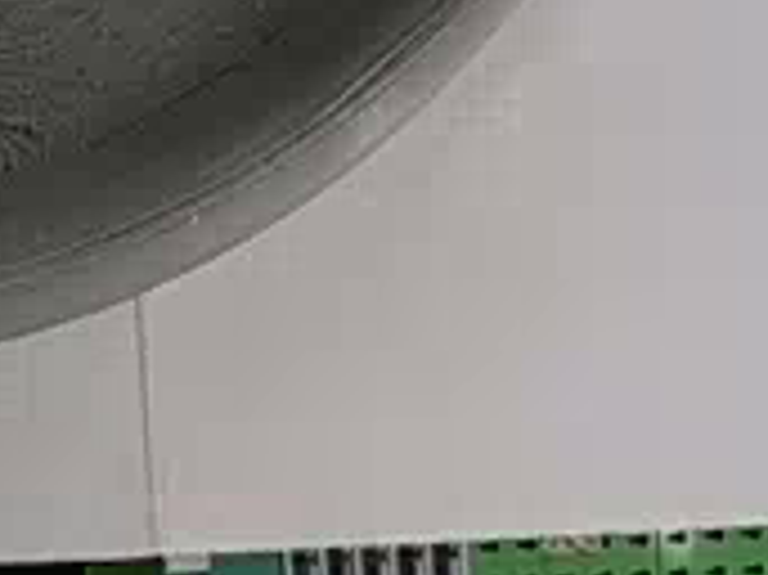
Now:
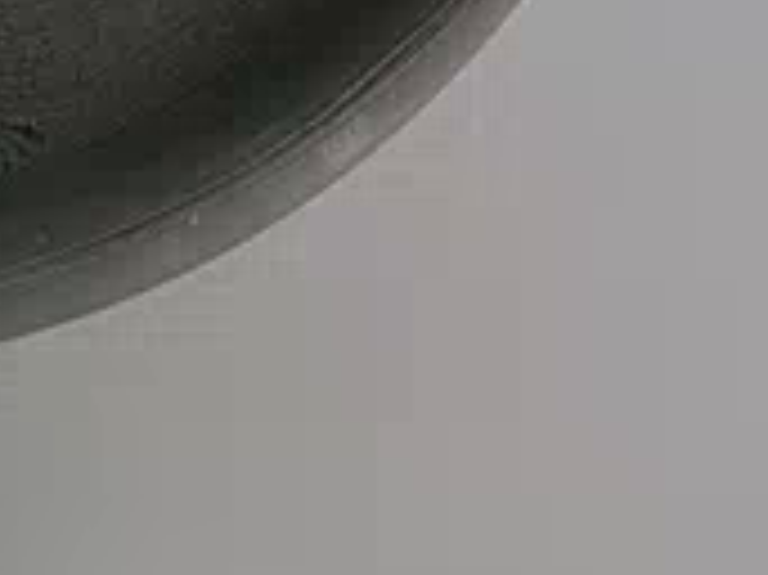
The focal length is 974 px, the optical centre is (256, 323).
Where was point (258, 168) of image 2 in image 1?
moved
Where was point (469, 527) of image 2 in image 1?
out of view
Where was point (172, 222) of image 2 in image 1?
moved
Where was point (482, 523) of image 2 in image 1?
out of view
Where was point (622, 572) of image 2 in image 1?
out of view
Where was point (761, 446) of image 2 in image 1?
out of view
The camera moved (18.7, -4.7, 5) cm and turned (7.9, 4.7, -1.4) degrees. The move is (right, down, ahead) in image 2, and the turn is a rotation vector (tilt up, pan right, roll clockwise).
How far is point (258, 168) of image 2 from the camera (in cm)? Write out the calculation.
In image 1: it moved, so can't triangulate
Estimated depth ≈ 12.1 cm
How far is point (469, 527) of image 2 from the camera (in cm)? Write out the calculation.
In image 1: out of view, so can't triangulate
Estimated depth ≈ 39.3 cm
